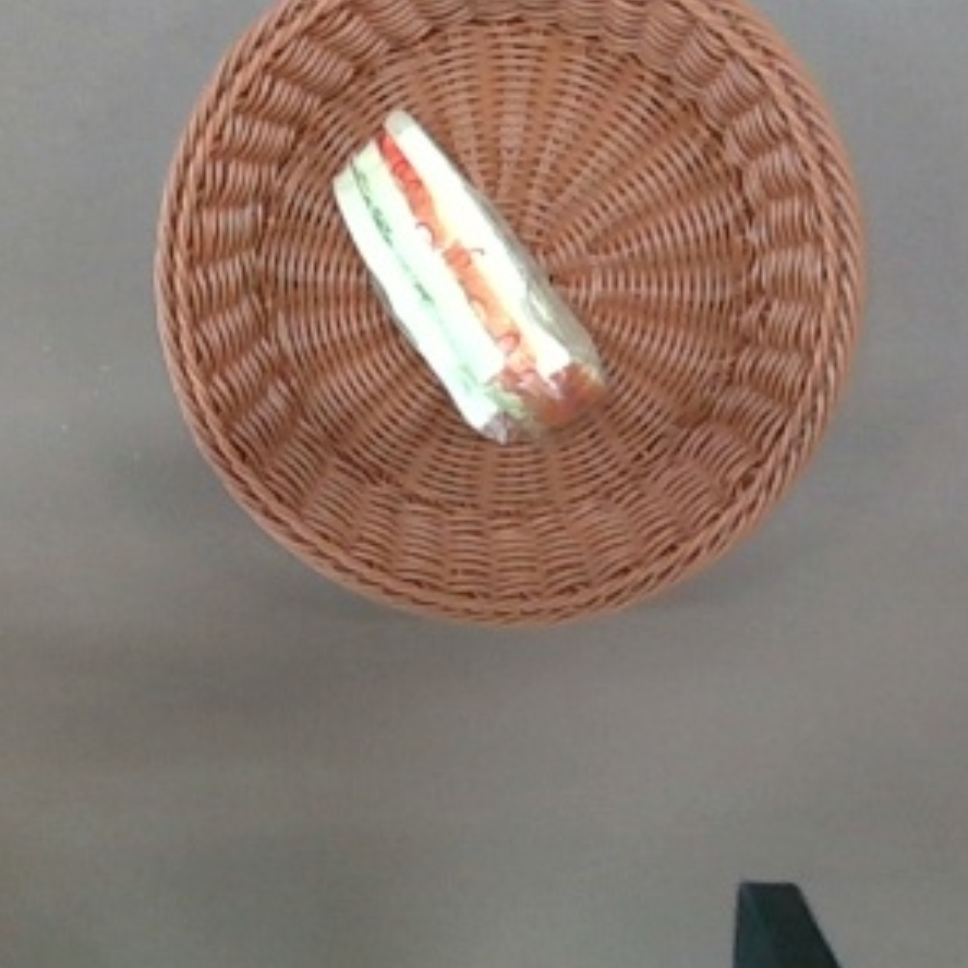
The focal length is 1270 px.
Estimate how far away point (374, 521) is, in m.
0.588
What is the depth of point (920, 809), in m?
0.647
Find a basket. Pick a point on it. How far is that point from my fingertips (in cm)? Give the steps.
Where the fingertips would meet: pixel (372, 901), depth ≈ 16.3 cm
Basket: pixel (613, 99), depth ≈ 55.1 cm
Forward = object depth - fingertip depth = 55.1 - 16.3 = 38.8 cm
Right of the fingertips ≈ 7.6 cm
Down from the fingertips ≈ -22.4 cm
Total distance = √(forward² + right² + down²) = √(38.8² + 7.6² + (-22.4)²) = 45.4 cm
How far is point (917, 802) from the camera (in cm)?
64.6
